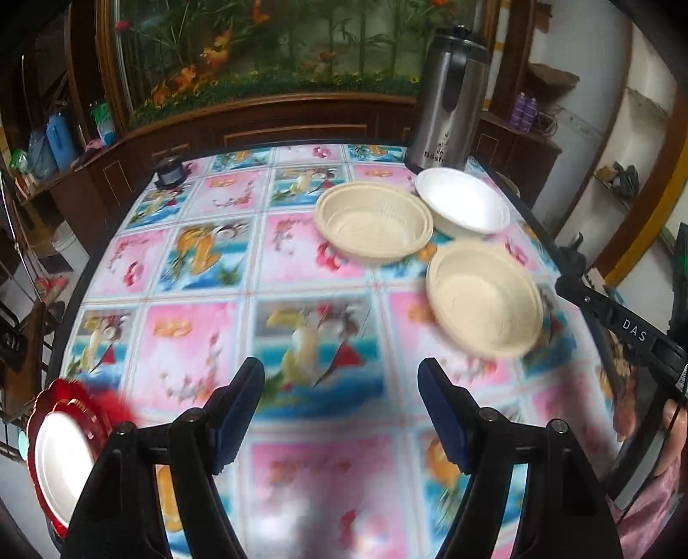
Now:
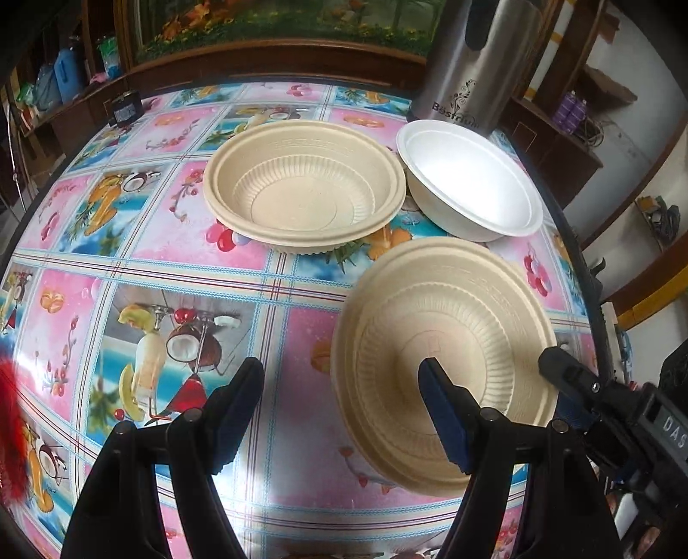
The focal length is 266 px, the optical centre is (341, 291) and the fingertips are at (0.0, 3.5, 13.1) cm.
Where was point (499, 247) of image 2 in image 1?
[488, 242]
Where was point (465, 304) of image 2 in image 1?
[480, 279]
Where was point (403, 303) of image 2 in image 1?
[448, 283]
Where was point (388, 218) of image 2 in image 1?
[429, 236]
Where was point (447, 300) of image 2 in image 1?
[470, 278]
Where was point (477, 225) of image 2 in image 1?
[472, 231]
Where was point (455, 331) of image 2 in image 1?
[480, 296]
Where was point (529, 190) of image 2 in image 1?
[498, 199]
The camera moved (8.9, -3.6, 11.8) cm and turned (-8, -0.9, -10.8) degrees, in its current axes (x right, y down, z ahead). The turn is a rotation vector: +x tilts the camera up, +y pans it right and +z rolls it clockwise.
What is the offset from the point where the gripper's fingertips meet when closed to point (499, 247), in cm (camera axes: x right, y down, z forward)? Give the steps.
In image 1: (488, 242)
Lens distortion: too large to triangulate
Depth ≈ 21.7 cm
Right of the camera ≈ 14.9 cm
Down from the camera ≈ -4.1 cm
Offset = (right, down, depth) - fingertips = (14.9, -4.1, 21.7) - (0.0, 3.5, 13.1) = (14.9, -7.6, 8.6) cm
Would the fingertips close on that exact spot? no
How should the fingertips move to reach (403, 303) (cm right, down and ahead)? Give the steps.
In image 1: (448, 283)
Lens distortion: too large to triangulate
Depth ≈ 16.5 cm
Right of the camera = (x - centre x) · depth / focal length = (403 - 341) · 16.5 / 266 = 3.8 cm
Down from the camera = (y - centre y) · depth / focal length = (303 - 291) · 16.5 / 266 = 0.7 cm
Offset = (right, down, depth) - fingertips = (3.8, 0.7, 16.5) - (0.0, 3.5, 13.1) = (3.8, -2.8, 3.4) cm
Would the fingertips close on that exact spot? no
